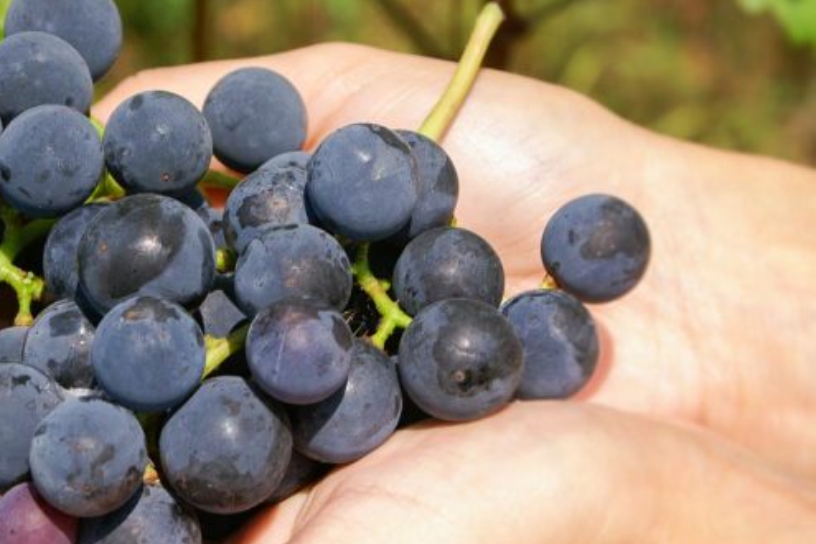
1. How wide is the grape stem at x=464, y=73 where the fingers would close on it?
0.003m
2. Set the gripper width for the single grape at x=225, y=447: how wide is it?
0.018m
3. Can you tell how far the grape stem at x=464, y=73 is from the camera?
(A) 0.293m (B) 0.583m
A
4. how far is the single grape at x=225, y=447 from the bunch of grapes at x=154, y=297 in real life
0.023m
